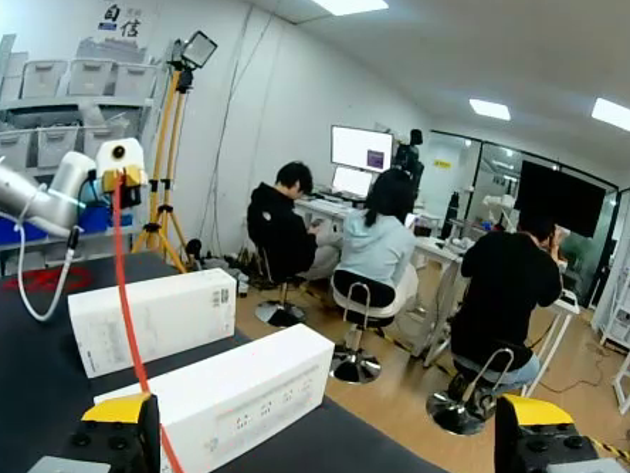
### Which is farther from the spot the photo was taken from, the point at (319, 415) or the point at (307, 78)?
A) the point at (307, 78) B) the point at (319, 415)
A)

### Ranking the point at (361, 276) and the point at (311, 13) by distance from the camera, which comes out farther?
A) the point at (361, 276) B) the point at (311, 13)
B)

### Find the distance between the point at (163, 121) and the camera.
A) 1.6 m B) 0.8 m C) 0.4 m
A)

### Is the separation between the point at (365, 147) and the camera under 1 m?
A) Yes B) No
B)

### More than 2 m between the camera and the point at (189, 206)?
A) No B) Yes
B)

